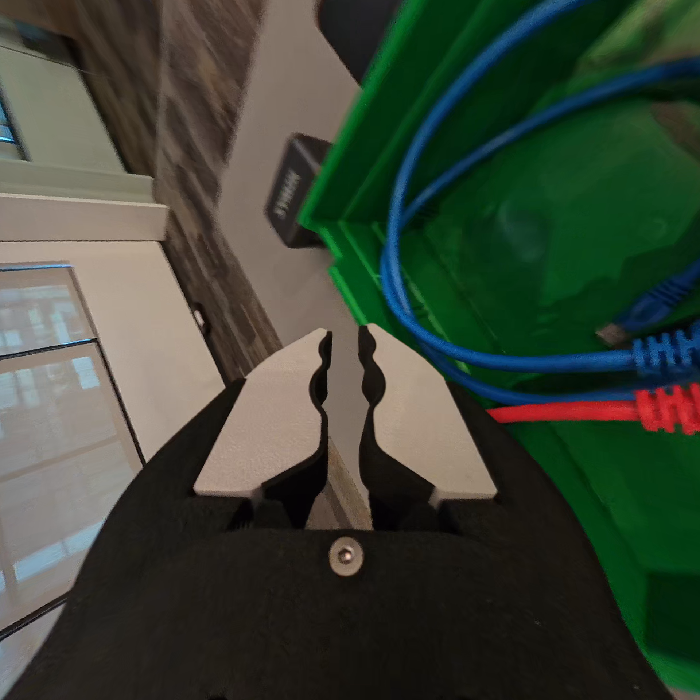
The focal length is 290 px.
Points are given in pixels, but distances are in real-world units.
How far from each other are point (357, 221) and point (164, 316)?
2903 millimetres

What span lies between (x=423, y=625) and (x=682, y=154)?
20.5 centimetres

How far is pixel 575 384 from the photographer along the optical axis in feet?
0.51

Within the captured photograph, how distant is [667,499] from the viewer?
163 millimetres

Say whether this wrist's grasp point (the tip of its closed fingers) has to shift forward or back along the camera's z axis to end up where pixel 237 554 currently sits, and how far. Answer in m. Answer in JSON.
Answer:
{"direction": "back", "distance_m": 0.095}

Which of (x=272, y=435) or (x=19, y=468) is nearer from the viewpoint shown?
(x=272, y=435)

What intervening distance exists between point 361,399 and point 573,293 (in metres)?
0.21

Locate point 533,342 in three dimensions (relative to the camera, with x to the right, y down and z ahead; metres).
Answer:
(0.117, -0.005, 0.188)

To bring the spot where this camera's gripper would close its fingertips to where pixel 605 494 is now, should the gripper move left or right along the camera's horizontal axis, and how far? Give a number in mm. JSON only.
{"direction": "right", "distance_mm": 160}

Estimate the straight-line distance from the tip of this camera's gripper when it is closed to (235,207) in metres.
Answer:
0.35

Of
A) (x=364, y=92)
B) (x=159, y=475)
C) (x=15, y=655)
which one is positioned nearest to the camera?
(x=159, y=475)

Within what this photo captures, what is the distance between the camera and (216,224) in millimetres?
2039

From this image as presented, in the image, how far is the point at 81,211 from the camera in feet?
7.52

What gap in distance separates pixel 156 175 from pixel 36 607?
3118mm

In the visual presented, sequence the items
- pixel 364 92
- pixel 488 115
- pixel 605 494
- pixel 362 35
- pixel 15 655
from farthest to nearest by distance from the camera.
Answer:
pixel 15 655 → pixel 362 35 → pixel 605 494 → pixel 488 115 → pixel 364 92

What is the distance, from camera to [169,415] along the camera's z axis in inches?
88.46

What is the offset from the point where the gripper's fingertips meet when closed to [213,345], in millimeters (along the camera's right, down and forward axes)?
(-1241, -33, 2521)

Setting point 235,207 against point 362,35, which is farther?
point 235,207

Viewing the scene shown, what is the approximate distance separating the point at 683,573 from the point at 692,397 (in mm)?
186

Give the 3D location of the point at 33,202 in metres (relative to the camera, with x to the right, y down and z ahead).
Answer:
(-2.237, -1.040, 2.077)

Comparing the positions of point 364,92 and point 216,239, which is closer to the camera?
point 364,92

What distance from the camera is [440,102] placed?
12.7 centimetres

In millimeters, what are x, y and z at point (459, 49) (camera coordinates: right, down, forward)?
(43, -118, 115)

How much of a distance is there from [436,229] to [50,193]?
3.46 metres

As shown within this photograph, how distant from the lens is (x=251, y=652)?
0.04 m

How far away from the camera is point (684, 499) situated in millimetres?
158

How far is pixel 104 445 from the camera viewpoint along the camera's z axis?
79.35 inches
